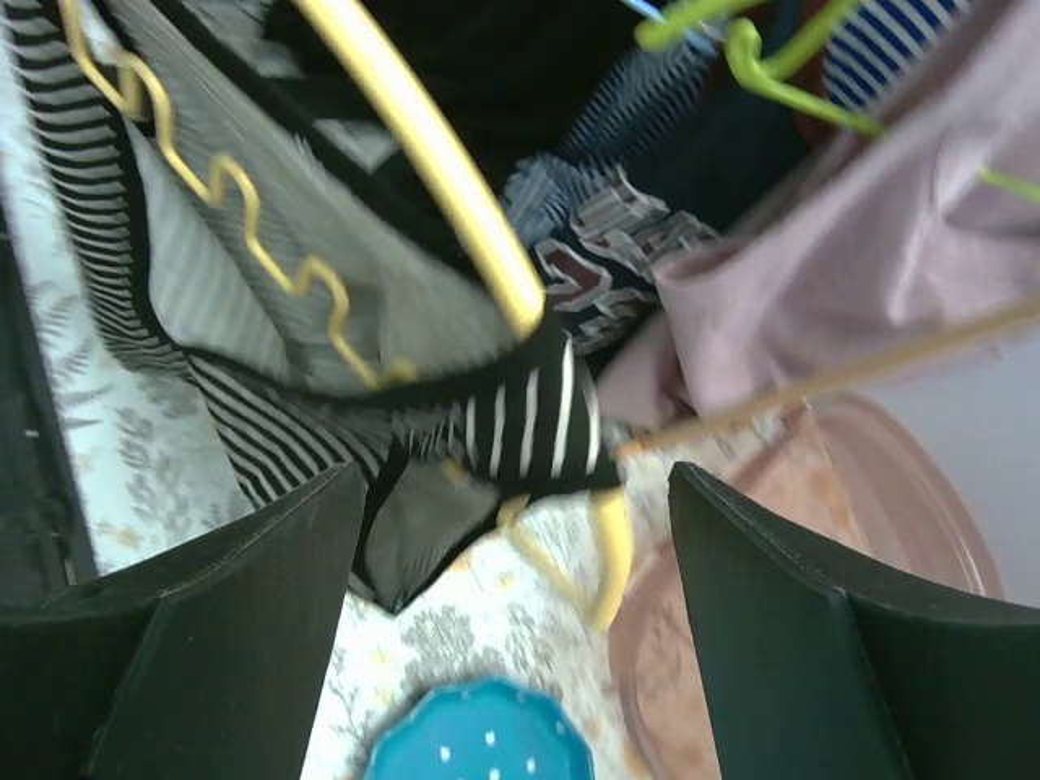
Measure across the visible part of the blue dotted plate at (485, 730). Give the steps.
Real size ≈ 14.7 cm
Opposite edges: (392, 728), (576, 728)
Size in pixels = 576 - 392 = 184 px
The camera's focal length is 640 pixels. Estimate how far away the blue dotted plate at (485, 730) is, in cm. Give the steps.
Depth = focal length * real size / size in pixels = 640 * 14.7 / 184 = 51.1 cm
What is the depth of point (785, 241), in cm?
30.9
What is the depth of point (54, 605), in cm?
6.9
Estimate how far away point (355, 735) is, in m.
0.464
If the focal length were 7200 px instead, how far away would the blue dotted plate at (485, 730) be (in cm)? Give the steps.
Depth = focal length * real size / size in pixels = 7200 * 14.7 / 184 = 575.2 cm
